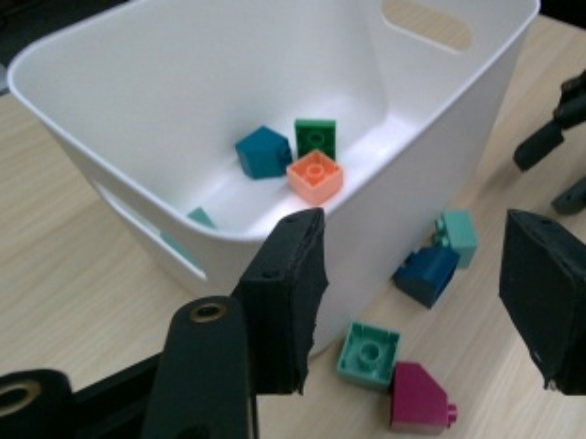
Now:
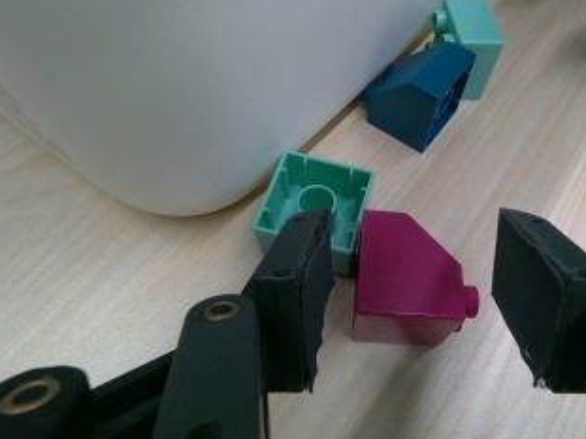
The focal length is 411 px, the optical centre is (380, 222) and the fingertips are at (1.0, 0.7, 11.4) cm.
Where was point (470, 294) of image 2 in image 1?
[451, 410]
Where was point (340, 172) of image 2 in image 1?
[382, 333]
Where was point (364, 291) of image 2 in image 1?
[396, 408]
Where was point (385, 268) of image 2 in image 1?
[407, 395]
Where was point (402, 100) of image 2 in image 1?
[418, 276]
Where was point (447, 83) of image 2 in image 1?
[444, 270]
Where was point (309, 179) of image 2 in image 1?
[365, 335]
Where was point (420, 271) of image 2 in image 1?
[425, 397]
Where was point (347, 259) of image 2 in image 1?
[387, 387]
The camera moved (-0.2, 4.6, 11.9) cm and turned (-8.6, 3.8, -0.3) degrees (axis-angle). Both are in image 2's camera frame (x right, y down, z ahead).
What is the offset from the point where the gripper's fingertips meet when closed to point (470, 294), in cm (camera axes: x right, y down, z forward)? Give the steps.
Same point in image 1: (451, 410)
Lens distortion: small
Without the rotation = (451, 410) rotated by (8.6, -3.8, 0.3) degrees = (419, 339)
Parallax in x = 419 - 470 = -51 px
Pixels from centre = 419 - 380 = 39 px
Depth = (focal length · move right - pixels from centre · move ahead) / parallax = (411 · (-0.2) - 39 · 11.9) / (-51) = (-82.2 - 464.1) / (-51) = -546.3 / (-51) = 10.7 cm
Right of the camera = (x - centre x) · depth / focal length = (470 - 380) · 10.7 / 411 = 2.3 cm
Down from the camera = (y - centre y) · depth / focal length = (294 - 222) · 10.7 / 411 = 1.9 cm
Offset = (right, down, depth) - fingertips = (2.3, 1.9, 10.7) - (1.0, 0.7, 11.4) = (1.3, 1.2, -0.7) cm
Between the fingers? yes
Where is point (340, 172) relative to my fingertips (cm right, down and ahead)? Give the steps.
Same point in image 1: (382, 333)
Lens distortion: small
Without the rotation = (382, 333) rotated by (8.6, -3.8, 0.3) degrees = (355, 269)
Parallax in y = 269 - 172 = 97 px
Pixels from centre = 269 - 222 = 47 px
Depth = (focal length · move down - pixels from centre · move ahead) / parallax = (411 · 4.6 - 47 · 11.9) / 97 = (1890.6 - 559.3) / 97 = 1331.3 / 97 = 13.7 cm
Right of the camera = (x - centre x) · depth / focal length = (340 - 380) · 13.7 / 411 = -1.3 cm
Down from the camera = (y - centre y) · depth / focal length = (172 - 222) · 13.7 / 411 = -1.7 cm
Offset = (right, down, depth) - fingertips = (-1.3, -1.7, 13.7) - (1.0, 0.7, 11.4) = (-2.3, -2.4, 2.3) cm
Between the fingers? no
